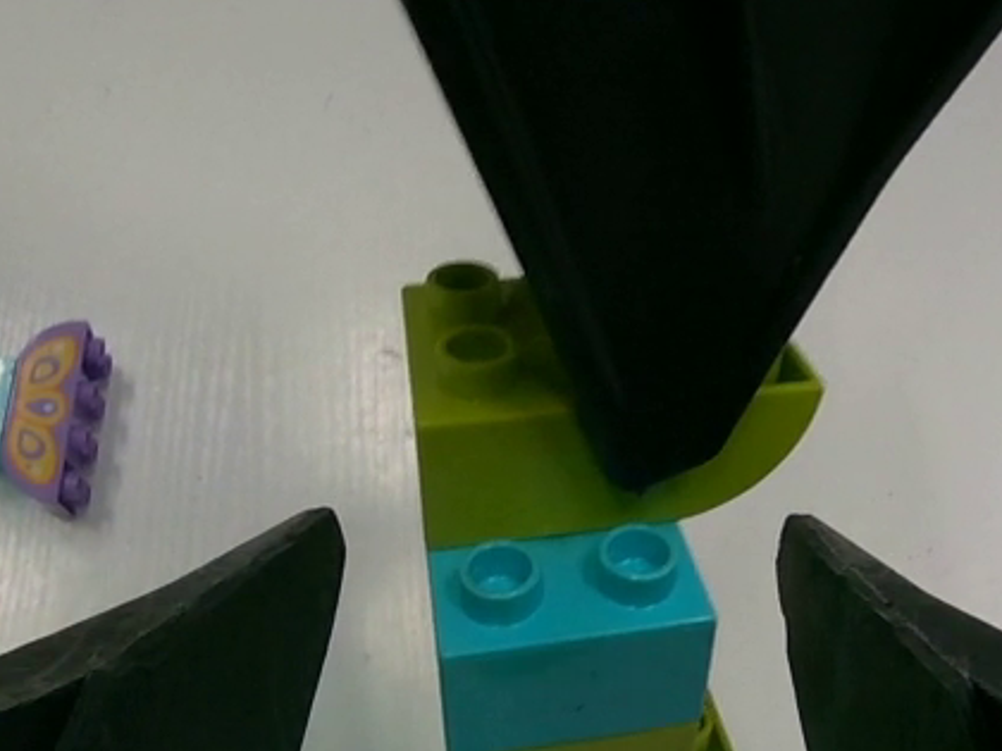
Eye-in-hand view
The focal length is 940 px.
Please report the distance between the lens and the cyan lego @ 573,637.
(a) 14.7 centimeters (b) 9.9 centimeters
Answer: (b)
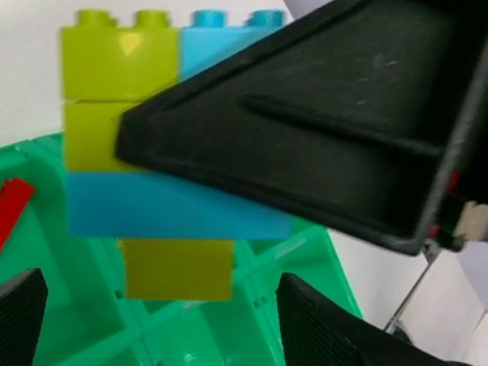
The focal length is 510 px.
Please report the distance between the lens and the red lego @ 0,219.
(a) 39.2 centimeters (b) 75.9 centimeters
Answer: (a)
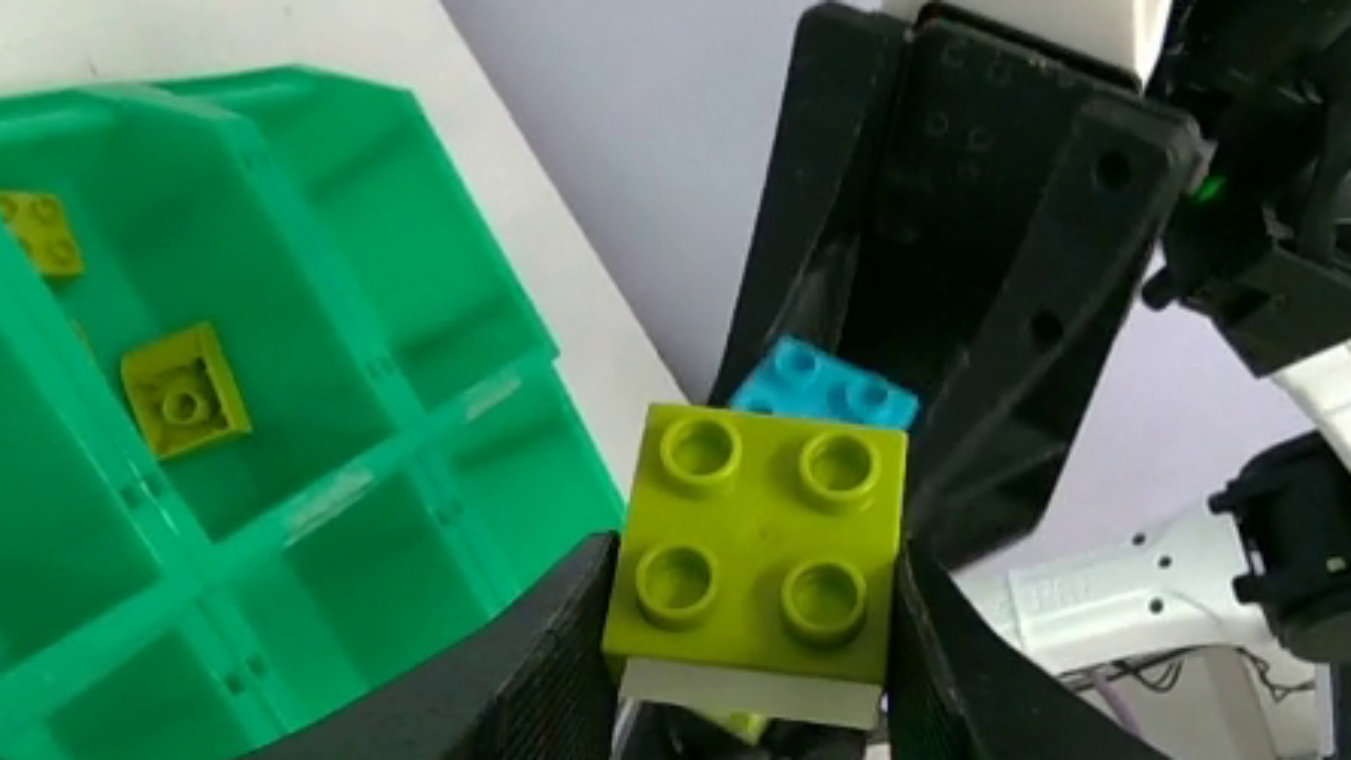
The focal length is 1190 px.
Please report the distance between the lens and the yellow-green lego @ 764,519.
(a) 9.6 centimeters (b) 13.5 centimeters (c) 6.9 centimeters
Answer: (b)
